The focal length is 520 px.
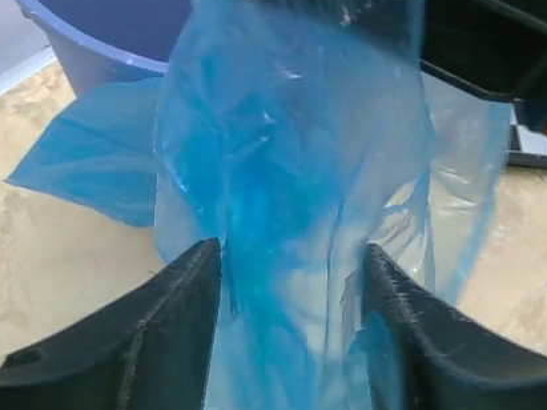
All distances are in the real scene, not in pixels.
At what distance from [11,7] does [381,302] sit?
551 millimetres

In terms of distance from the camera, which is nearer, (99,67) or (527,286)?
(99,67)

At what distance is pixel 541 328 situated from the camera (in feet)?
1.557

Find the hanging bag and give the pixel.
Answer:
(294, 148)

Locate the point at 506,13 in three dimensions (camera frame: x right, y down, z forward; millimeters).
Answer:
(46, -38, 97)

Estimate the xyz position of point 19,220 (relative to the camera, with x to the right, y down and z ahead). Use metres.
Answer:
(-0.226, 0.013, 0.482)

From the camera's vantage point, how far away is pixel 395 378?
0.088 metres

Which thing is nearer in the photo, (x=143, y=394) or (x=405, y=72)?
(x=143, y=394)

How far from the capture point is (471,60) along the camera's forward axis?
0.113m

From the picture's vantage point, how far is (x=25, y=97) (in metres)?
0.541

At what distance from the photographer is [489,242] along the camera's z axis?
20.05 inches

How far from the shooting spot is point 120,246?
47.8 centimetres

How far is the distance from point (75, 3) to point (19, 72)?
23.7cm

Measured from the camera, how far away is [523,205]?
532 millimetres

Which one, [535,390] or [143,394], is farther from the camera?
[143,394]

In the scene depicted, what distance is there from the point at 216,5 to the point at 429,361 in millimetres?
87

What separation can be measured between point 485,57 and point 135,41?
0.395 meters

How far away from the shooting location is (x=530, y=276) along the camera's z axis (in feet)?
1.630
